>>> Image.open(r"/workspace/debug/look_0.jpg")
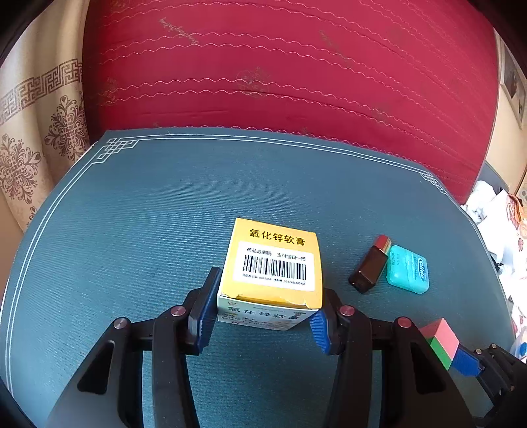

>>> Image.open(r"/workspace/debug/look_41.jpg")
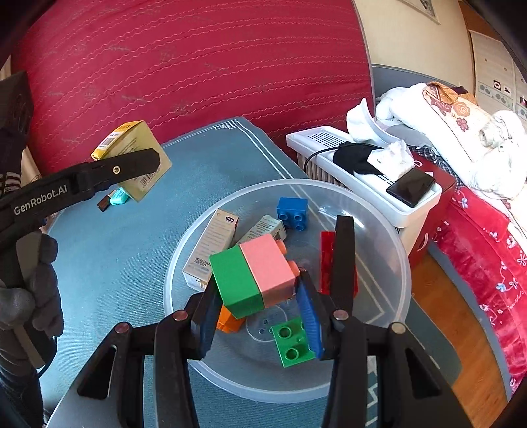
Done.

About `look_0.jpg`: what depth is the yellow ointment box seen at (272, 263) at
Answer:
about 0.087 m
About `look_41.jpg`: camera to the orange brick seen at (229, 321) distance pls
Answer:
about 0.148 m
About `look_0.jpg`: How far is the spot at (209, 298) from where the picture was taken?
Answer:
about 0.086 m
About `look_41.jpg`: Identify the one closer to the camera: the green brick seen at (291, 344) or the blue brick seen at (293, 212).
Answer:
the green brick
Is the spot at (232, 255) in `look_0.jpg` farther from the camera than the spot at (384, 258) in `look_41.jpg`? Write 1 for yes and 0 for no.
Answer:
0
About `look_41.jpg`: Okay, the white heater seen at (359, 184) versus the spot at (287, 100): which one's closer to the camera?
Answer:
the white heater seen at (359, 184)
